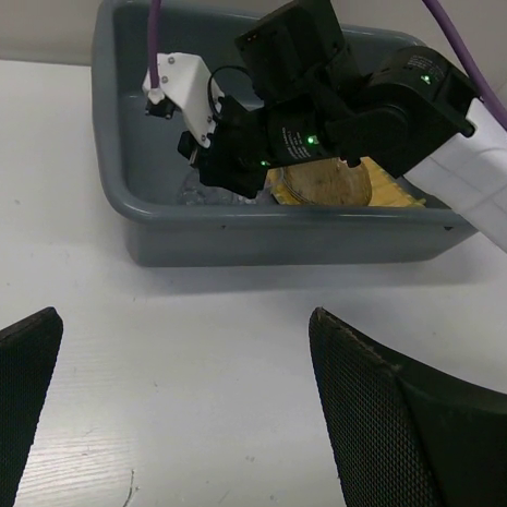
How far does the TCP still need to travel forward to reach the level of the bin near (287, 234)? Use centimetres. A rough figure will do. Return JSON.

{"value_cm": 24}

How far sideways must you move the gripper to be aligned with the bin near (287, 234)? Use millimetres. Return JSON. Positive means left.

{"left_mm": -100}

